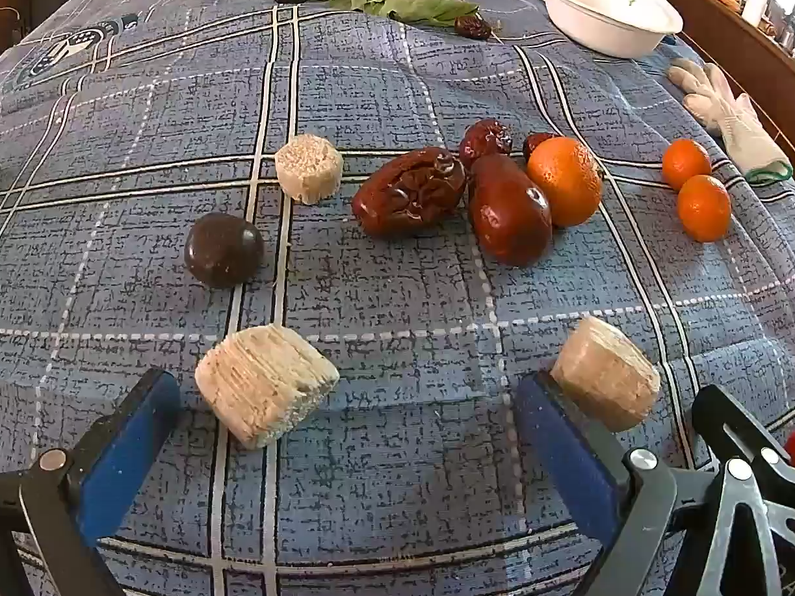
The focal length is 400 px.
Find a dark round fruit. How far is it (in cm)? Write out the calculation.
Location: (224, 249)
Opposite edges: (215, 287), (233, 215)
Apparent size = sqrt((233 - 215)**2 + (287 - 215)**2) = 74 px
Real size ~ 2.5 cm
Distance from the camera = focal length * real size / apparent size = 400 * 2.5 / 74 = 13.5 cm
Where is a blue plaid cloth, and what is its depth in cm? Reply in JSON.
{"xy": [403, 502], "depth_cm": 9.2}
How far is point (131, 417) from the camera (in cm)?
8.0
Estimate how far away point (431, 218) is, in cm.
13.8
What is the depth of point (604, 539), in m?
0.049
